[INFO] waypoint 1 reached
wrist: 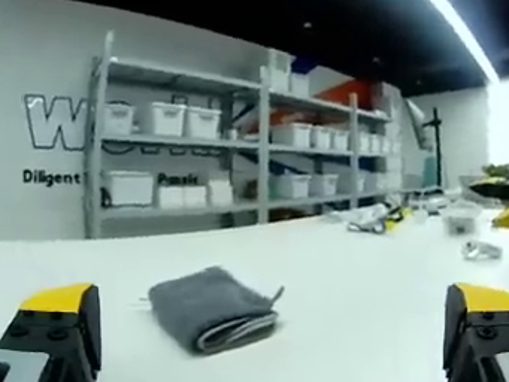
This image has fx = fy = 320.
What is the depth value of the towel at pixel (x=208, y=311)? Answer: approximately 46.6 cm
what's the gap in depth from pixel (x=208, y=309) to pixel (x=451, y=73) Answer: approximately 415.1 cm
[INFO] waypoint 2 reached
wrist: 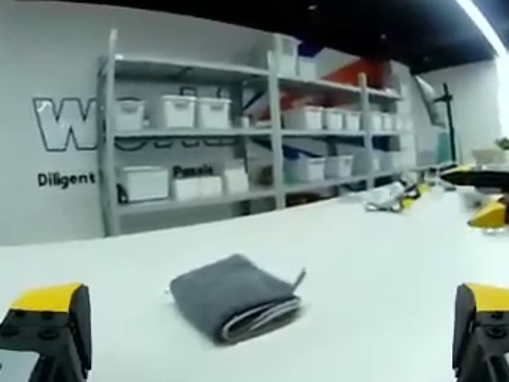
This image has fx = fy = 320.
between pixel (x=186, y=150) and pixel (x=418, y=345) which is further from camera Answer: pixel (x=186, y=150)
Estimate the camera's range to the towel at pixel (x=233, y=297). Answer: approximately 47.6 cm
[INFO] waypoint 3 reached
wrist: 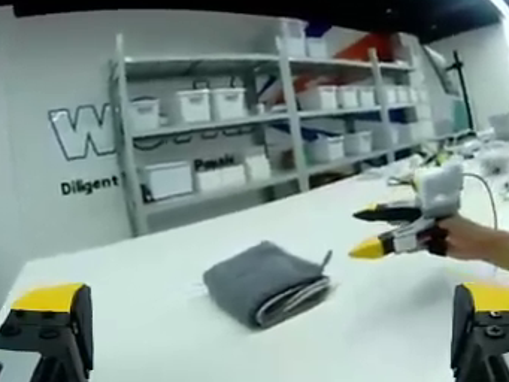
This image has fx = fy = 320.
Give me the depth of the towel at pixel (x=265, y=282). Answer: approximately 50.6 cm
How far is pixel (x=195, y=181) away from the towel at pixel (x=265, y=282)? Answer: approximately 231.6 cm
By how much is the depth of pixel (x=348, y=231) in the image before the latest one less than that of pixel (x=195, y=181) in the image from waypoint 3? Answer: 173.3 cm
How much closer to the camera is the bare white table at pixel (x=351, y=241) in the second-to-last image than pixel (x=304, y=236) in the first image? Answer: 34.8 cm
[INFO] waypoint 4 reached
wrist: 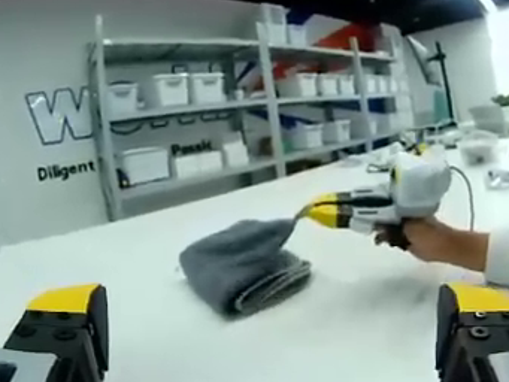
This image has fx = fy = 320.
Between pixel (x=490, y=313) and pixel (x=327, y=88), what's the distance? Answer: approximately 356.6 cm
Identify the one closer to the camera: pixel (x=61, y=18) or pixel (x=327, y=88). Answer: pixel (x=61, y=18)
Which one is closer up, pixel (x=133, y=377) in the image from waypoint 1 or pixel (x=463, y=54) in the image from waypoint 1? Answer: pixel (x=133, y=377) in the image from waypoint 1
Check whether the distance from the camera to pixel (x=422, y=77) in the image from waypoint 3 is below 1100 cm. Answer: yes
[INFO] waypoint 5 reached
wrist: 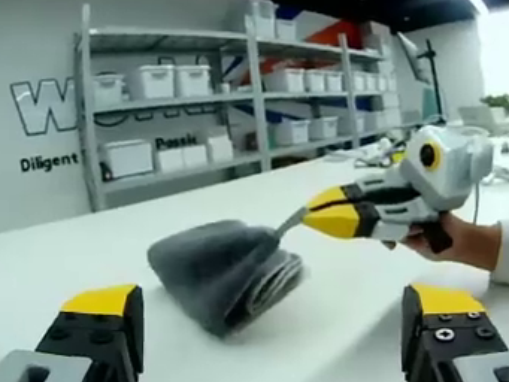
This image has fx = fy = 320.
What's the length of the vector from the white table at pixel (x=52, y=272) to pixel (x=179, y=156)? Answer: approximately 220.0 cm
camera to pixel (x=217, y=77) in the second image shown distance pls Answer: approximately 293.5 cm
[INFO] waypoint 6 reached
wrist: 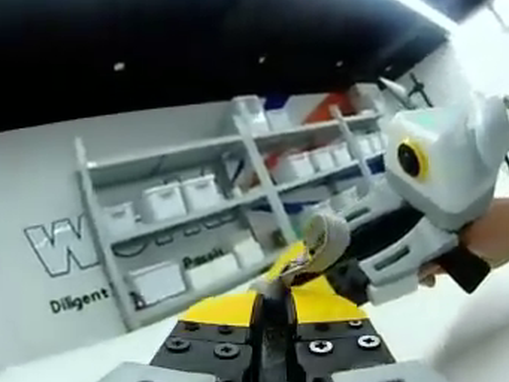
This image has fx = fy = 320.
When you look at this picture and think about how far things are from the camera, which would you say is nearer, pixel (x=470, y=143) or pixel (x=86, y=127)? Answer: pixel (x=470, y=143)
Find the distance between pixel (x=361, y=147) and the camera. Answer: approximately 399.4 cm
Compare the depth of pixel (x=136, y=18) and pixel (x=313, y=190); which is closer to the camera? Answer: pixel (x=136, y=18)
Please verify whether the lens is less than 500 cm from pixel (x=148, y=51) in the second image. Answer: yes
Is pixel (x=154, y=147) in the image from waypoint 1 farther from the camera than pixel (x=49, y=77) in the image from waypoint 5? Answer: yes
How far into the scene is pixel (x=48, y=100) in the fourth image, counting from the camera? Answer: approximately 221.2 cm
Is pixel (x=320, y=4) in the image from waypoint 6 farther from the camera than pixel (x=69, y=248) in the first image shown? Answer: yes
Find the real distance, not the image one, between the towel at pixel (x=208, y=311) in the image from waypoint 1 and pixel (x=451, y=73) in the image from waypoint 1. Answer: approximately 594.8 cm
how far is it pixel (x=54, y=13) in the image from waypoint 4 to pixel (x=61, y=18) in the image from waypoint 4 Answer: approximately 9.2 cm
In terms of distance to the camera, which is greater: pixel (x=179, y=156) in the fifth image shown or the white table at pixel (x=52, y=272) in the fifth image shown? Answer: pixel (x=179, y=156) in the fifth image shown
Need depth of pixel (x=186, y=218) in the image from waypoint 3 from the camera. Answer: approximately 293.0 cm
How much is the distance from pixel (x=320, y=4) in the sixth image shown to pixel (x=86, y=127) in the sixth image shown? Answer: approximately 277.1 cm
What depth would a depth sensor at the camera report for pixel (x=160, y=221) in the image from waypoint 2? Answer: approximately 285.1 cm
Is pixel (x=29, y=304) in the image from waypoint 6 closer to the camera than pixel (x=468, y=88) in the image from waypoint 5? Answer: yes
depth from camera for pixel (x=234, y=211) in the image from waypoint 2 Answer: approximately 334.7 cm
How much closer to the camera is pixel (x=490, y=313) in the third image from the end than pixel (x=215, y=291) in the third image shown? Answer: 46.1 cm
